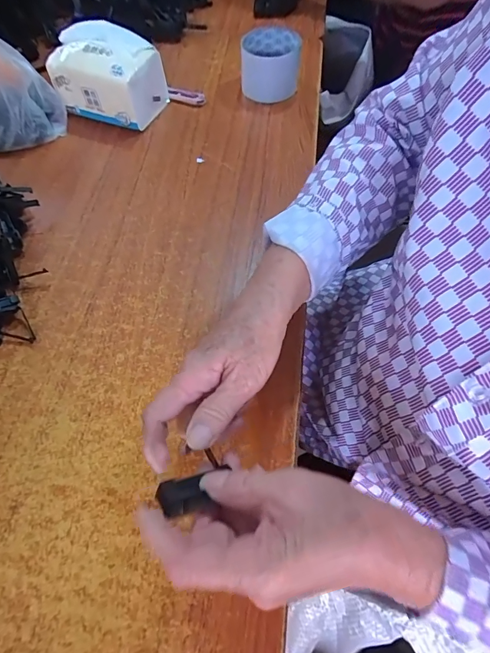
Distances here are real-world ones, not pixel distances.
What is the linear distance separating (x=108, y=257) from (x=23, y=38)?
1.709 ft

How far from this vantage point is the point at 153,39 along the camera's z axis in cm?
62.5

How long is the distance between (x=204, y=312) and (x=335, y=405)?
16.2 cm

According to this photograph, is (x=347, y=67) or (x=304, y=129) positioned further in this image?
(x=347, y=67)

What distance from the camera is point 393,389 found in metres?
0.289

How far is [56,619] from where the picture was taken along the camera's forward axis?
259 mm

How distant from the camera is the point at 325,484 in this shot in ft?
0.684

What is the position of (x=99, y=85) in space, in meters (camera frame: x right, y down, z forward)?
(-0.191, -0.316, 0.482)

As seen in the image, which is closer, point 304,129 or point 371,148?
point 371,148

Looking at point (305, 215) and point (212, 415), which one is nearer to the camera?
point (212, 415)

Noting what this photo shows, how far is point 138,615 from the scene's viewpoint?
26.2cm

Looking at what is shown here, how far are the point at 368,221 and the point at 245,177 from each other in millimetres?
213

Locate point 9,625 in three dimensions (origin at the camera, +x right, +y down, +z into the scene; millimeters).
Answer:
(-170, 216, 256)

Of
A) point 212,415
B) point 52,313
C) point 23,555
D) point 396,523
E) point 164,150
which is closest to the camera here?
point 396,523

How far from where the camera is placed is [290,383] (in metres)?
0.344

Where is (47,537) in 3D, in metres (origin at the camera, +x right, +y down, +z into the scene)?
(-0.157, 0.168, 0.285)

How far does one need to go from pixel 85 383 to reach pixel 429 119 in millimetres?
367

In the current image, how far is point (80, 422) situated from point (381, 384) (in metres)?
0.264

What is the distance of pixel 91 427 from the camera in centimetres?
32.7

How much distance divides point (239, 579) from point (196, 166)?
1.523ft

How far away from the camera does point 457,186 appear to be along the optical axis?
22.0 cm

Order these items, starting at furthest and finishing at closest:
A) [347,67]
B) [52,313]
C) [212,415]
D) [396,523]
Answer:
1. [347,67]
2. [52,313]
3. [212,415]
4. [396,523]

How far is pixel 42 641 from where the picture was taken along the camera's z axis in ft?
0.829
